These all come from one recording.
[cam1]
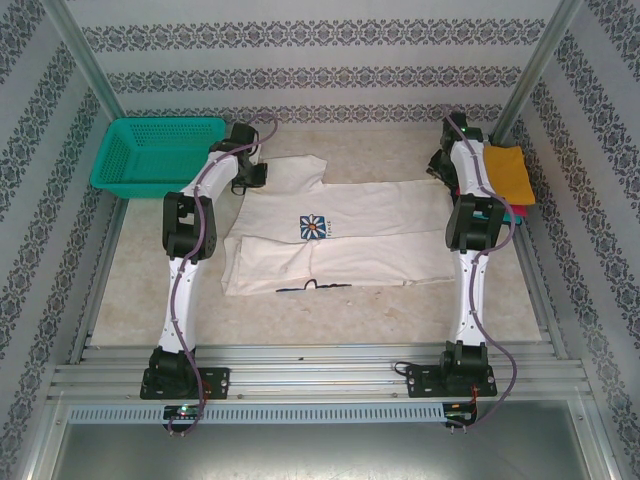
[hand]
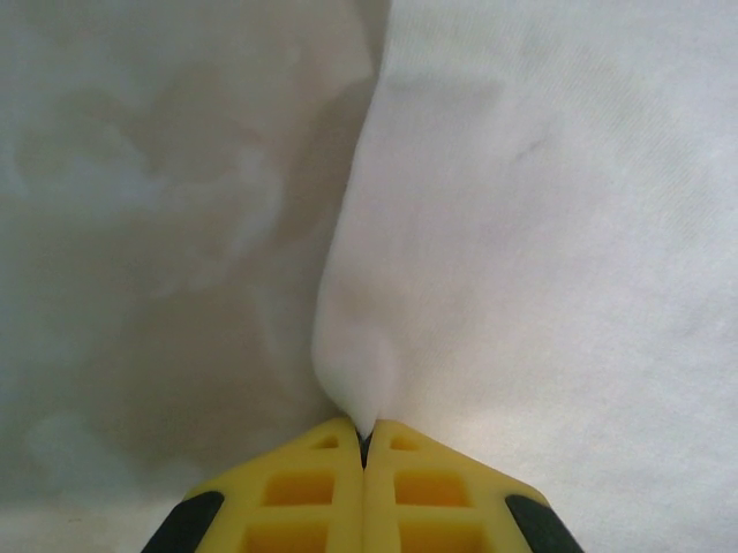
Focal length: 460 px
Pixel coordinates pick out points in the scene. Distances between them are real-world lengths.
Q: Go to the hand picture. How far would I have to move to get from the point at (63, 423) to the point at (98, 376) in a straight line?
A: 0.012 meters.
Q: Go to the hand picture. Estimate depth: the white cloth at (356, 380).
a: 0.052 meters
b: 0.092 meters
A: b: 0.092 meters
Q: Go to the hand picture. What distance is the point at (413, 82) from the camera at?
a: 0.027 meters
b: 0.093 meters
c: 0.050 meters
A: b: 0.093 meters
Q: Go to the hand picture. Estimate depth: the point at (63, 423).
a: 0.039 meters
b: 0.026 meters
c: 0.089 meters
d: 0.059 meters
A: c: 0.089 meters
